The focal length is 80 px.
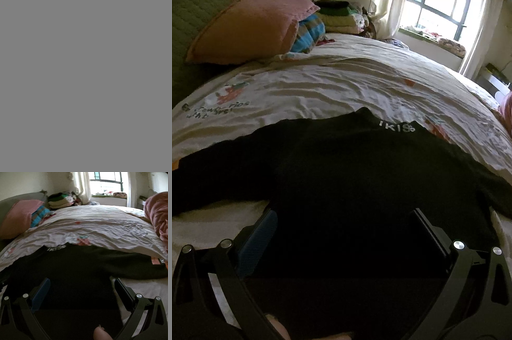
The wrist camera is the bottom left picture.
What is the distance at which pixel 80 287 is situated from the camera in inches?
8.28

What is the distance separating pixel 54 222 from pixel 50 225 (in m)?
0.053

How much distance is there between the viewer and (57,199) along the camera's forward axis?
1.345 metres

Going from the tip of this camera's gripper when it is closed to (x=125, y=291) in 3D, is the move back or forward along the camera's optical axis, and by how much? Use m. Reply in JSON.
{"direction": "back", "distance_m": 0.051}

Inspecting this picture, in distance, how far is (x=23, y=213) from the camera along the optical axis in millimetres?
515

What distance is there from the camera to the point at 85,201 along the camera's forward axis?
202.3 centimetres

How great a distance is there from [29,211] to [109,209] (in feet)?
3.618

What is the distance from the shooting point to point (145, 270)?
8.46 inches

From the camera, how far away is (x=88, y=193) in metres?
1.829

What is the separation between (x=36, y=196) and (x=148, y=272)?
1881 mm

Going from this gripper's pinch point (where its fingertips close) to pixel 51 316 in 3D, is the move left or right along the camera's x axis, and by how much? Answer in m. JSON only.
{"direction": "left", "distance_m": 0.079}

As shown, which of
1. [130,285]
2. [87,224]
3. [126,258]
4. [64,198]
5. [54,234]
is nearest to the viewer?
[130,285]

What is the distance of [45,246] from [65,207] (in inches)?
59.56

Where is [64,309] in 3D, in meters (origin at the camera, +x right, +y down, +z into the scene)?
(-0.048, 0.133, 0.159)

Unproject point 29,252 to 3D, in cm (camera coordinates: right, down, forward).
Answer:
(-31.2, -2.0, 38.2)

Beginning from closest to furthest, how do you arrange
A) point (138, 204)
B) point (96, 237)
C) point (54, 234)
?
point (96, 237)
point (54, 234)
point (138, 204)

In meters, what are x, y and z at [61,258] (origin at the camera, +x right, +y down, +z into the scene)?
(-0.087, 0.011, 0.306)

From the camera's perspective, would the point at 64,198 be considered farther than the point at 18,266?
Yes

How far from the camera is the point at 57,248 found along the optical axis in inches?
14.19

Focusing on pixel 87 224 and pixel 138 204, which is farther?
pixel 138 204

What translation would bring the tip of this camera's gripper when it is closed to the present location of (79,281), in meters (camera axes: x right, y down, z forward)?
(-0.012, 0.037, 0.097)

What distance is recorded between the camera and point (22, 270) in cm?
26.7

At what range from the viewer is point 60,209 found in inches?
54.17

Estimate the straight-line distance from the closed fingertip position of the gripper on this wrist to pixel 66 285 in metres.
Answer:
0.111

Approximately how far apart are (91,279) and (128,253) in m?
0.192

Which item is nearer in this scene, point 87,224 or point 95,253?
point 95,253
